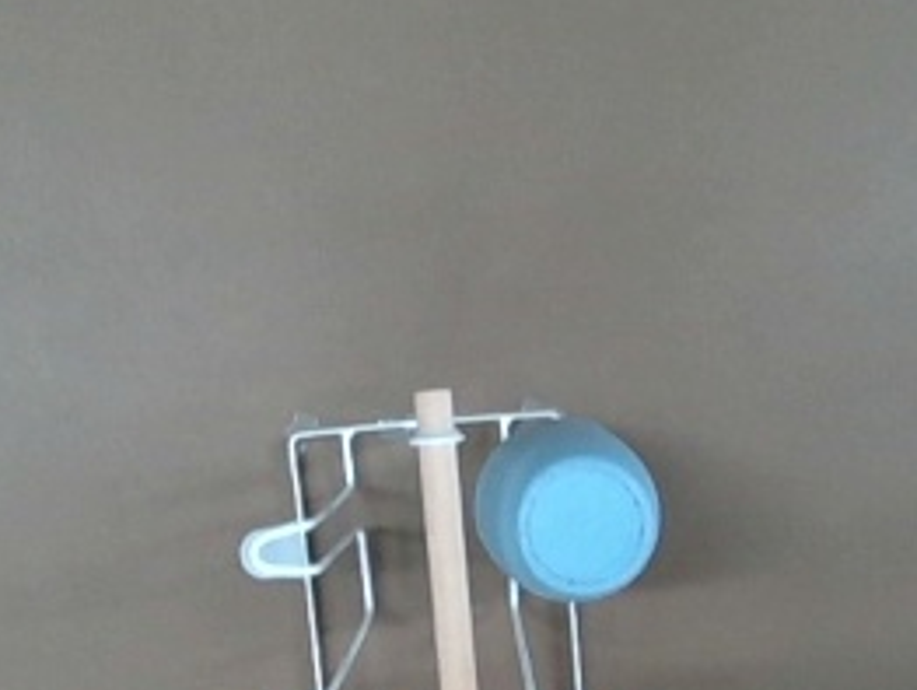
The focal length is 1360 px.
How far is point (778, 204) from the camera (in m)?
0.663
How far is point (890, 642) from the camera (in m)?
0.684
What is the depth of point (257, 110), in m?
0.654
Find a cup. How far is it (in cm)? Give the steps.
Position in the image: (568, 513)
Edge pixels: (508, 573), (631, 449)
Apparent size = sqrt((631 - 508)**2 + (573 - 449)**2) = 175 px
Physical size ~ 6.7 cm
Distance from the camera = focal length * physical size / apparent size = 1360 * 6.7 / 175 = 52.1 cm
